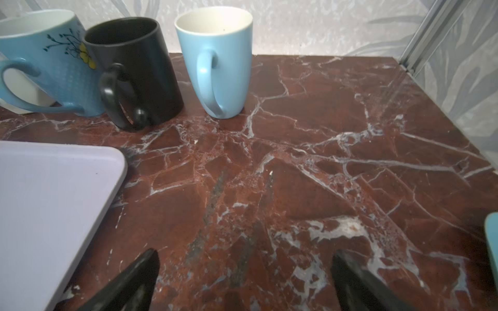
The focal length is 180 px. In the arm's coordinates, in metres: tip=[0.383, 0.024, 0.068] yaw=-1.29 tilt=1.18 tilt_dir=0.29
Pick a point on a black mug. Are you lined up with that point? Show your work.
Black mug: pixel (140, 70)
Going straight down, the gripper lands at: (242, 276)
Gap right in the image ≈ -0.108 m
Gap up in the image ≈ 0.170 m
Image right, in the arm's axes = (cos(yaw), sin(yaw)) = (cos(-1.29), sin(-1.29)) = (0.277, -0.961)
Image up, in the arm's axes = (-sin(yaw), cos(yaw)) = (0.961, 0.277)
Move = gap right × image right + gap up × image up = -0.108 × (0.277, -0.961) + 0.170 × (0.961, 0.277) = (0.133, 0.151) m
Goal = tip + move = (0.383, 0.024) + (0.133, 0.151) = (0.516, 0.175) m
Distance to move = √(0.133² + 0.151²) = 0.201 m
Lined up (within 0.02 m)? 0.201 ≥ 0.02, so no
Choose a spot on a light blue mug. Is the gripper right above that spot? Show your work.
Light blue mug: pixel (218, 59)
Going straight down, the gripper lands at: (242, 276)
Gap right in the image ≈ -0.021 m
Gap up in the image ≈ 0.160 m
Image right, in the arm's axes = (cos(yaw), sin(yaw)) = (cos(-1.29), sin(-1.29)) = (0.277, -0.961)
Image up, in the arm's axes = (-sin(yaw), cos(yaw)) = (0.961, 0.277)
Move = gap right × image right + gap up × image up = -0.021 × (0.277, -0.961) + 0.160 × (0.961, 0.277) = (0.148, 0.065) m
Goal = tip + move = (0.383, 0.024) + (0.148, 0.065) = (0.531, 0.089) m
Distance to move = √(0.148² + 0.065²) = 0.162 m
Lined up (within 0.02 m)? 0.162 ≥ 0.02, so no
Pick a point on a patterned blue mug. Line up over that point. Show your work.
Patterned blue mug: pixel (54, 61)
Going straight down, the gripper lands at: (242, 276)
Gap right in the image ≈ -0.203 m
Gap up in the image ≈ 0.177 m
Image right, in the arm's axes = (cos(yaw), sin(yaw)) = (cos(-1.29), sin(-1.29)) = (0.277, -0.961)
Image up, in the arm's axes = (-sin(yaw), cos(yaw)) = (0.961, 0.277)
Move = gap right × image right + gap up × image up = -0.203 × (0.277, -0.961) + 0.177 × (0.961, 0.277) = (0.114, 0.244) m
Goal = tip + move = (0.383, 0.024) + (0.114, 0.244) = (0.497, 0.268) m
Distance to move = √(0.114² + 0.244²) = 0.269 m
Lined up to begin with (within 0.02 m)? 0.269 ≥ 0.02, so no
